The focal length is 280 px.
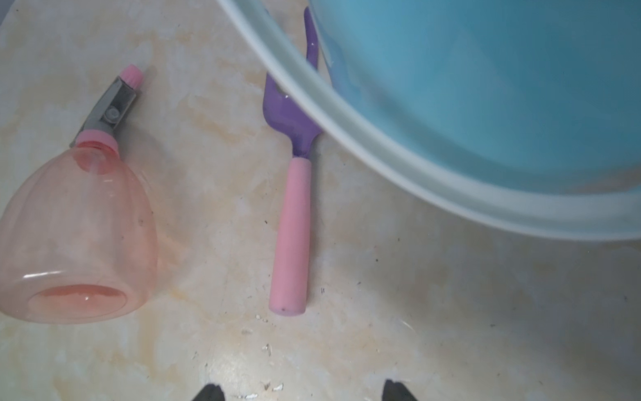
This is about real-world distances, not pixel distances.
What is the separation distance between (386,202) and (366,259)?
0.130 feet

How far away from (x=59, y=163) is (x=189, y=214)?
0.283 feet

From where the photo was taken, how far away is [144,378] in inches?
7.87

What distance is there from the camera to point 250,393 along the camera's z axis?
0.184 metres

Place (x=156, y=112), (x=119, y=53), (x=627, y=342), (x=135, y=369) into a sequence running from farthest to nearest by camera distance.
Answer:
(x=119, y=53)
(x=156, y=112)
(x=135, y=369)
(x=627, y=342)

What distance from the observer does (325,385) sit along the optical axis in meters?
0.177

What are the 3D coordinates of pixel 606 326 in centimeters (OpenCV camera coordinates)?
(16.3, 6.7, 16.0)

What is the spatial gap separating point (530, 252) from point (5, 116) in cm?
49.9

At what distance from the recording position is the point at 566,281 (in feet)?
0.554

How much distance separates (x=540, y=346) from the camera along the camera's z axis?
0.536ft

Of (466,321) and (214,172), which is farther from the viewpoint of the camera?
(214,172)

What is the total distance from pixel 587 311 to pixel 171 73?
13.75 inches

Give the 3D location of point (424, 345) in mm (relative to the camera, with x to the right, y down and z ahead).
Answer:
(67, 87, 173)

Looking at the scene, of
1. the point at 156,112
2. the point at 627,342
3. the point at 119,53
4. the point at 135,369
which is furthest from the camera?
the point at 119,53

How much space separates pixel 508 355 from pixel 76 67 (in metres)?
0.439

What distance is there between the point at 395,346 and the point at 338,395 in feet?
0.161

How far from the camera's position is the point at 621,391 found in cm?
15.2

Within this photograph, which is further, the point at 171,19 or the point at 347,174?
the point at 171,19

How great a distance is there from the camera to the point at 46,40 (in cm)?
29.9

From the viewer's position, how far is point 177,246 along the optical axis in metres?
0.219

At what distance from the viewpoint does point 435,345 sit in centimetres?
17.2

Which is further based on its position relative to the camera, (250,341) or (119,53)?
(119,53)

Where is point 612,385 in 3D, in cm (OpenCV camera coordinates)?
(16.2, 9.6, 15.4)
